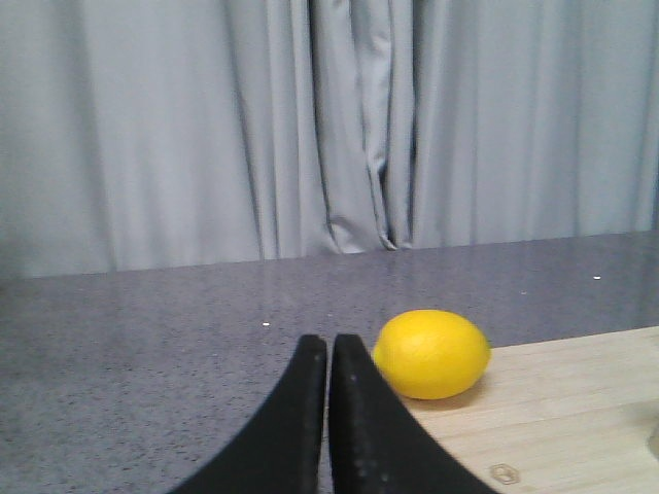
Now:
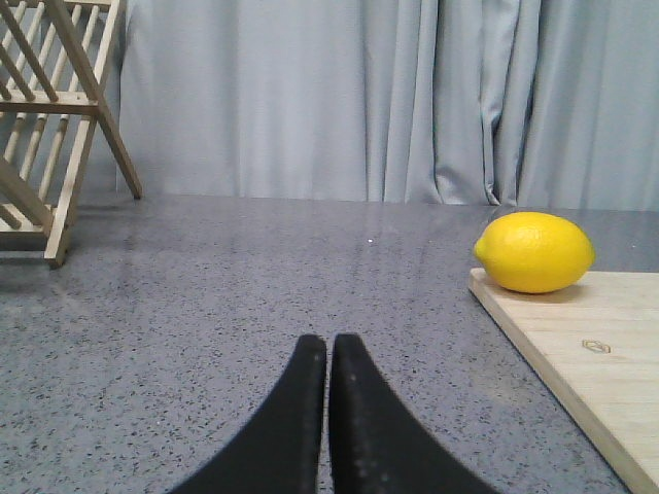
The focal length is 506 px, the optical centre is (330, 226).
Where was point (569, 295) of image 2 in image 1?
[471, 393]
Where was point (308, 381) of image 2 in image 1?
on the gripper
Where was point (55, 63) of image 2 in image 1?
out of view
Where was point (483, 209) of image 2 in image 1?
[380, 257]
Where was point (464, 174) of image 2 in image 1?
[358, 222]
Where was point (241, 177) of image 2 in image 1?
[116, 248]
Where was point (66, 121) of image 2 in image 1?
out of view
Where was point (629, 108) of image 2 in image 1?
[504, 143]
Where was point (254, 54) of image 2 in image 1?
[117, 113]
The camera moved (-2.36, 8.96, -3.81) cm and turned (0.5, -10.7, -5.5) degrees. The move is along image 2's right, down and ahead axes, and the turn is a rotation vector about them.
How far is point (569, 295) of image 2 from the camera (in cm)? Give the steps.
Same point in image 1: (471, 393)
Lens distortion: small
Without the rotation = (471, 393) rotated by (-0.5, 10.7, 5.5) degrees = (561, 428)
Disparity in y = 428 − 295 = 133 px
Pixels from centre = 428 − 226 = 202 px
Depth = (focal length × move down − pixels from centre × move ahead) ÷ disparity = (506 × 8.96 − 202 × (-3.81)) ÷ 133 = (4533.76 − (-769.62)) ÷ 133 = 5303.38 ÷ 133 = 39.9 cm
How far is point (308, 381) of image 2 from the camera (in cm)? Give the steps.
Same point in image 1: it moves with the camera, so can't triangulate
Estimated depth ≈ 9.0 cm
